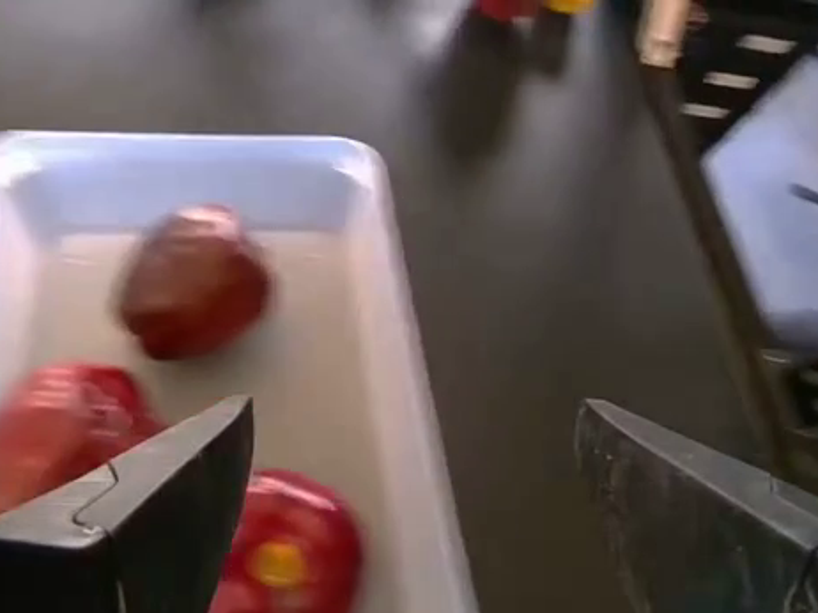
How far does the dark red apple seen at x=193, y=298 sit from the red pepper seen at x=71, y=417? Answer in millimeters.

70 mm

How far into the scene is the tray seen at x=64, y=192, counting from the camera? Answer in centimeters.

28.4 cm

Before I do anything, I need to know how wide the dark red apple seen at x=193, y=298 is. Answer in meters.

0.066 m

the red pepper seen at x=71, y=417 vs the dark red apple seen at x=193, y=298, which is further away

The dark red apple

